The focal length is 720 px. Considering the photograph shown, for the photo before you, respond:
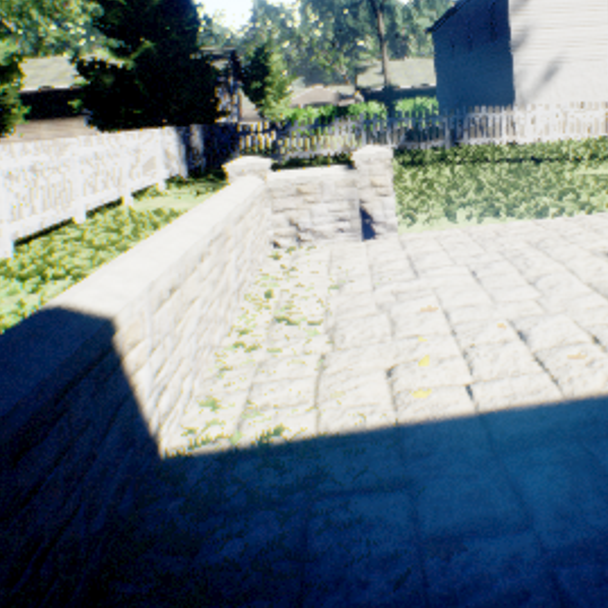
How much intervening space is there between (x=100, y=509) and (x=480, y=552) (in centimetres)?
127

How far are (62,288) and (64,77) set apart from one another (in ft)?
139

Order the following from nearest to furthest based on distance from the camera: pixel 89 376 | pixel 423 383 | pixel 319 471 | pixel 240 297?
pixel 89 376, pixel 319 471, pixel 423 383, pixel 240 297

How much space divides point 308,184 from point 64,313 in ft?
17.9

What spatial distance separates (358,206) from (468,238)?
1310 millimetres

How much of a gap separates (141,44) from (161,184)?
9358mm

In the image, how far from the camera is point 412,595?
7.63 feet

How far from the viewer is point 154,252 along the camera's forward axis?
3846 mm

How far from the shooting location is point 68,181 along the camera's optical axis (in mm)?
12103

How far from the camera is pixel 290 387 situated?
13.5ft

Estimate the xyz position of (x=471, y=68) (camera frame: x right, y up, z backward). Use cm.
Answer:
(724, 1028, -2993)

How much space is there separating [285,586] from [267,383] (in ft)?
5.91

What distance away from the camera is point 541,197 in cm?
972

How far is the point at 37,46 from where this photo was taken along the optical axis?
70469 millimetres

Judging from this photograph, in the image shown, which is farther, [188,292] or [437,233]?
[437,233]

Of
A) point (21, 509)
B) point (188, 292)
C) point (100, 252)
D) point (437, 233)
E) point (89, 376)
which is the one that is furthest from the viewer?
point (100, 252)

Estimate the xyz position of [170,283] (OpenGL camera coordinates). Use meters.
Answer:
(-0.63, 0.13, -3.82)

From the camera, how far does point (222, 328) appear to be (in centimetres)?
512

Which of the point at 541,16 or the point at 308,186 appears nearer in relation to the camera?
the point at 308,186

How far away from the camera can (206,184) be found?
722 inches

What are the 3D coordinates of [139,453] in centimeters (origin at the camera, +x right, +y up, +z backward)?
(-61, -55, -320)

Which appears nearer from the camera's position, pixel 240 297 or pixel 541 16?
pixel 240 297

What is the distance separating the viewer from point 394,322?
499 cm
